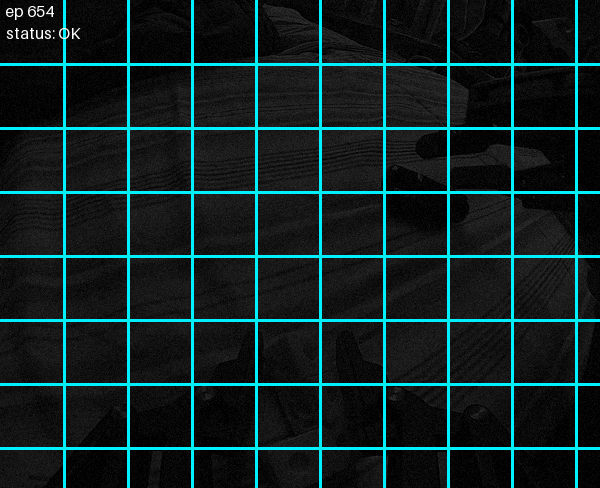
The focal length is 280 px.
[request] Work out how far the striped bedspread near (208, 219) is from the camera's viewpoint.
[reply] Roughly 16.3 cm from the viewpoint.
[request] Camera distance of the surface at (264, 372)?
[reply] Around 11.3 cm.
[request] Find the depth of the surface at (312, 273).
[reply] Around 15.5 cm.
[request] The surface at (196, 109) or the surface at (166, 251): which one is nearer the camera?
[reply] the surface at (166, 251)
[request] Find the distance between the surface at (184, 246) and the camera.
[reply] Estimated at 15.0 cm.
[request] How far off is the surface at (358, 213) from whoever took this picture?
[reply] It's roughly 19.0 cm from the lens.
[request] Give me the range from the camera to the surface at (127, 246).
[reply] Close to 14.2 cm.
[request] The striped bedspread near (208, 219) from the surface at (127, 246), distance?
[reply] Close to 5.1 cm.
